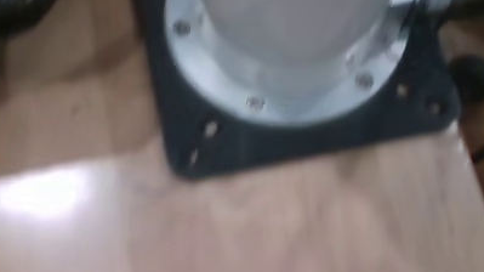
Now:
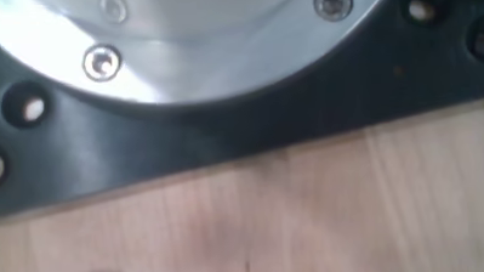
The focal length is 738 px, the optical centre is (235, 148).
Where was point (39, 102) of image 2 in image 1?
[213, 125]
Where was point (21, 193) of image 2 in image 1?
[206, 167]
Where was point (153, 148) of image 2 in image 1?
[273, 148]
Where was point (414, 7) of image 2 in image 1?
[399, 87]
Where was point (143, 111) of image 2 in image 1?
[269, 130]
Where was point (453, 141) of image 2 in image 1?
[418, 151]
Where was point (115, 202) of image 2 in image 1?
[252, 175]
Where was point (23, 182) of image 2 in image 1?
[207, 162]
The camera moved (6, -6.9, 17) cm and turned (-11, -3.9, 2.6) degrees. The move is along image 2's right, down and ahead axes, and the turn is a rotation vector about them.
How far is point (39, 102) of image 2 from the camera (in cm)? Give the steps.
In image 1: (213, 125)
Lens distortion: small
With the camera's turn undone = (213, 125) rotated by (11, 3.9, -2.6) degrees = (259, -20)
Disparity in x = 259 - 39 = 220 px
Pixels from centre = 259 - 235 = 24 px
Depth = (focal length × move right - pixels from centre × move ahead) / disparity = (738 × 6 - 24 × 17) / 220 = (4428 - 408) / 220 = 4020 / 220 = 18.3 cm
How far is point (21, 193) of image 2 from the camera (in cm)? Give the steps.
In image 1: (206, 167)
Lens distortion: small
With the camera's turn undone = (206, 167) rotated by (11, 3.9, -2.6) degrees = (254, 24)
Disparity in x = 254 - 21 = 233 px
Pixels from centre = 254 - 235 = 19 px
Depth = (focal length × move right - pixels from centre × move ahead) / disparity = (738 × 6 - 19 × 17) / 233 = (4428 - 323) / 233 = 4105 / 233 = 17.6 cm
